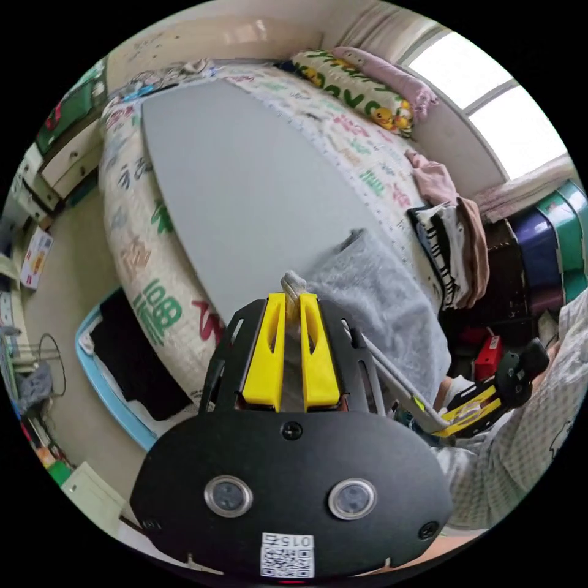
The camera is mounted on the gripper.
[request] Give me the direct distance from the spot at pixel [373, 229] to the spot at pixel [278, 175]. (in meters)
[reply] about 0.286 meters
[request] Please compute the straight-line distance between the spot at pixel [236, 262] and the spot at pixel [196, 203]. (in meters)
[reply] about 0.166 meters
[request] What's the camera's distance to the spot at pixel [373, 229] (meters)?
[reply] about 0.425 meters
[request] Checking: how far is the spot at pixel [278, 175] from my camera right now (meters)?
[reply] about 0.359 meters
